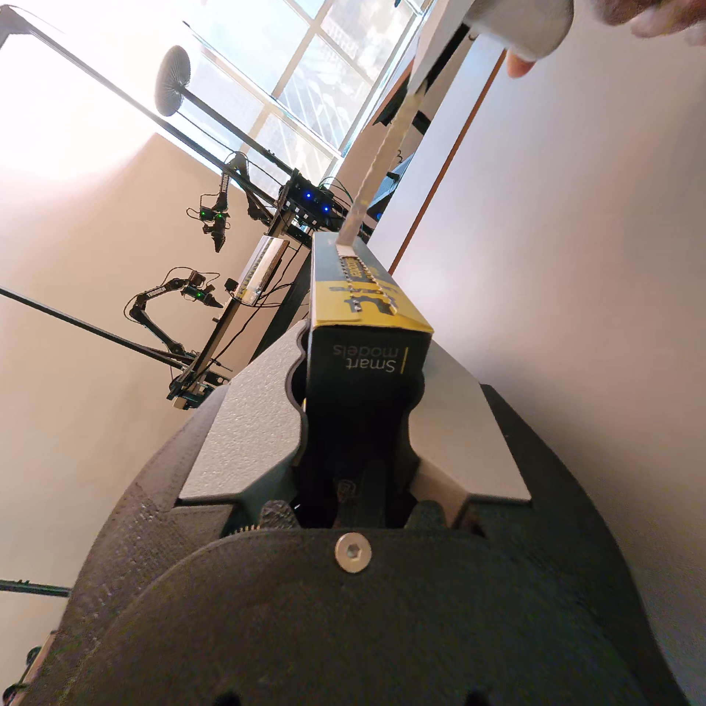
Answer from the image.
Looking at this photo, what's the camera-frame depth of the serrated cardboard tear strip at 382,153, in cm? 17.8
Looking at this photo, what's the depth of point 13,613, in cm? 206.7
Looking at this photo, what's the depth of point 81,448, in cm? 211.7
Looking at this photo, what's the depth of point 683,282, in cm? 11.8
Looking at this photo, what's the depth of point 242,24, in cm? 227.1
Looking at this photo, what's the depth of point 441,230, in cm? 31.7
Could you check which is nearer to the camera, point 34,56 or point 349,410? point 349,410
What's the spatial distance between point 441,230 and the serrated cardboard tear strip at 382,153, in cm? 16.0
